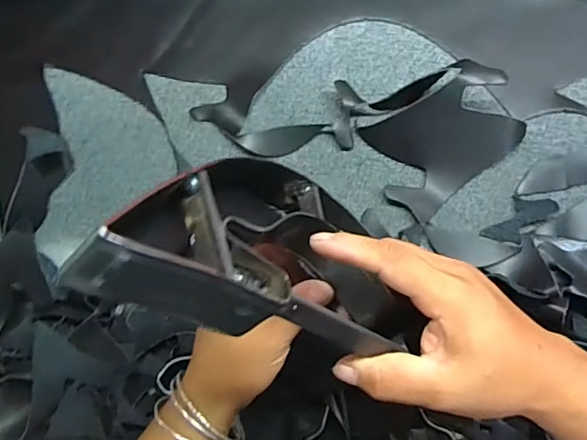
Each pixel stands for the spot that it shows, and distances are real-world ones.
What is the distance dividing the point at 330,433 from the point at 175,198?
0.321 m

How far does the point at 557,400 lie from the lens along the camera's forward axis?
26.9cm

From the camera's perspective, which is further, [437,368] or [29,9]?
[29,9]

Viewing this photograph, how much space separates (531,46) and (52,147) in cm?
47.5

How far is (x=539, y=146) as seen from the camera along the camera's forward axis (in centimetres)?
49.0

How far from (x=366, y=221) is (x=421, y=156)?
8.0 centimetres

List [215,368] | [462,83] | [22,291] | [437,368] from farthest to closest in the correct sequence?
[22,291]
[462,83]
[215,368]
[437,368]

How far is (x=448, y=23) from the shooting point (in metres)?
0.519

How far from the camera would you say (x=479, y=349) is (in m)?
0.263

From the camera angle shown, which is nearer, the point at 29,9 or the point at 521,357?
the point at 521,357

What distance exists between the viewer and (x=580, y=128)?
1.621ft

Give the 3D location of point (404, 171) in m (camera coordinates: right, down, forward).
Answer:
(0.107, -0.046, 0.498)

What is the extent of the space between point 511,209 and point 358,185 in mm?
144

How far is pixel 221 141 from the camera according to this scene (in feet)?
1.689

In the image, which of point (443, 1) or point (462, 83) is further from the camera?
point (443, 1)

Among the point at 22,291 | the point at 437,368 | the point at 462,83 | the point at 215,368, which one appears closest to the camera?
the point at 437,368

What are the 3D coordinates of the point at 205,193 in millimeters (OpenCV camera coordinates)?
(-40, -12, 234)

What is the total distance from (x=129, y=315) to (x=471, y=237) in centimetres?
33.2

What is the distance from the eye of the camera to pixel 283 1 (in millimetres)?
542

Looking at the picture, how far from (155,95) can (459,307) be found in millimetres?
387

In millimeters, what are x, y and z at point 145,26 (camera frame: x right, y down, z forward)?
(-156, -204, 545)

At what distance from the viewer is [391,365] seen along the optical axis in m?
0.271

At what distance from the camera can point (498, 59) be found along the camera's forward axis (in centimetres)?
50.6
